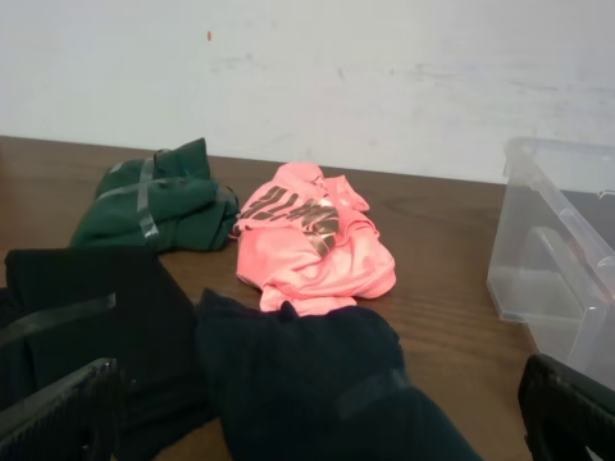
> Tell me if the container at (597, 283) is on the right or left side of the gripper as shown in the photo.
Right.
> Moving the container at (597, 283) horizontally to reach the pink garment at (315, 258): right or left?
Left.
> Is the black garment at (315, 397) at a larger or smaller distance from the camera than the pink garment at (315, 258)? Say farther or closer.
Closer.
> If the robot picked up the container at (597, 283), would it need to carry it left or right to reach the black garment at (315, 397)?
Left.
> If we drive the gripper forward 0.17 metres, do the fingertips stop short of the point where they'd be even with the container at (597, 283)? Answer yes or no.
No.
